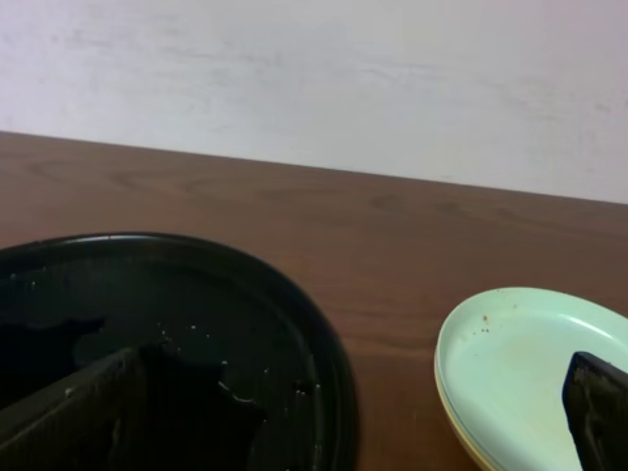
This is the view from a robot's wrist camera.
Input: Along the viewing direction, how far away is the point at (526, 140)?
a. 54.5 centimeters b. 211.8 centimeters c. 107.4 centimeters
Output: a
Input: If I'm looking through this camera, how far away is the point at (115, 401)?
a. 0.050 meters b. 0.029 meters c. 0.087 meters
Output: c
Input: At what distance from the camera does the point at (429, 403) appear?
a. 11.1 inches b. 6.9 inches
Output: a
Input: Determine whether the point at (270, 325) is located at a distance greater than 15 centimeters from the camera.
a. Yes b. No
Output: a
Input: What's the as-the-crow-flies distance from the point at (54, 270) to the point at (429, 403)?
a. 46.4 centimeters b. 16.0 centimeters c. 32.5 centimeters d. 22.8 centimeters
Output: c
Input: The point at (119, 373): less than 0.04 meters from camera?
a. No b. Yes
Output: a
